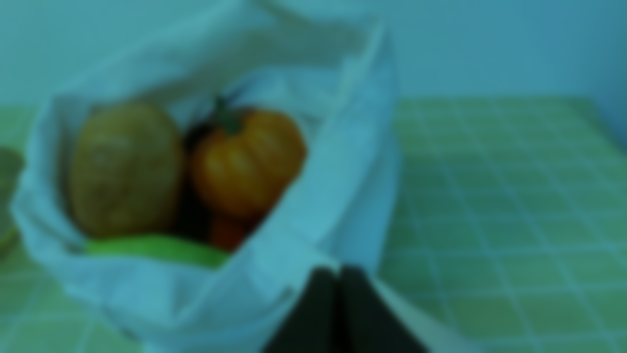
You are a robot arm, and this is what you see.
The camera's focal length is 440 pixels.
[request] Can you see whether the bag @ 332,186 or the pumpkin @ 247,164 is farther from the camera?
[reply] The pumpkin
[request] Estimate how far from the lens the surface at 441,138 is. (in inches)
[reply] 19.4 in
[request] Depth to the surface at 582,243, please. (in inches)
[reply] 13.5 in
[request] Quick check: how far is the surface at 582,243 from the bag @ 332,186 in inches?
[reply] 10.4 in
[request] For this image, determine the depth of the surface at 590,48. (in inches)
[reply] 21.0 in
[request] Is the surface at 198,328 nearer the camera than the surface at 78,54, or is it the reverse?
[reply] The surface at 198,328
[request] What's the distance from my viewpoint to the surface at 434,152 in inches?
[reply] 18.4 in
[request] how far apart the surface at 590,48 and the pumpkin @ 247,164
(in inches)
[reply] 19.0 in
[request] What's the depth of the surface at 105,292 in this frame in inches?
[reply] 7.2 in
